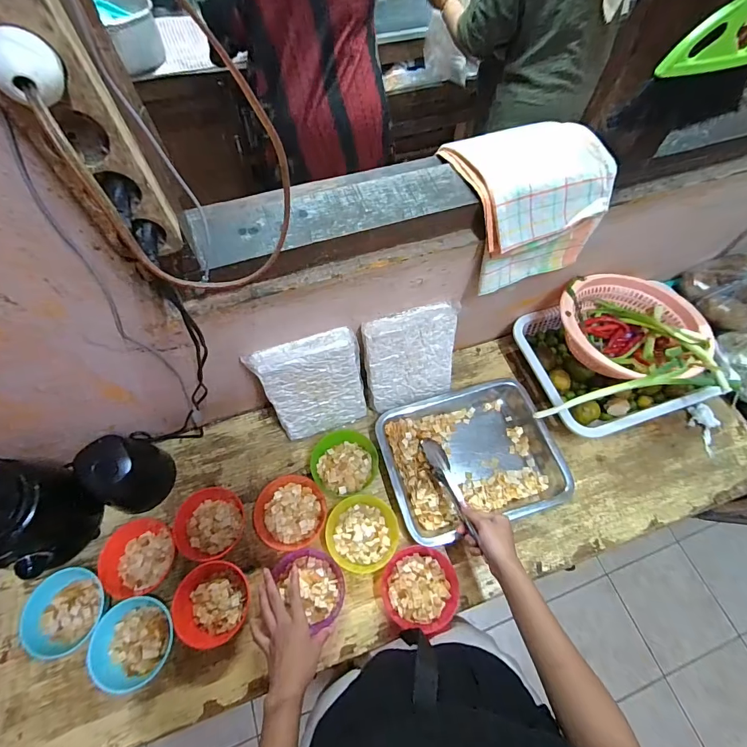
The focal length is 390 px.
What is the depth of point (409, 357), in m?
0.682
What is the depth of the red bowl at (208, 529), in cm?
65.1
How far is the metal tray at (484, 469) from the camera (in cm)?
70.8
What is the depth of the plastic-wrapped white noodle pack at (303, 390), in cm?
67.3
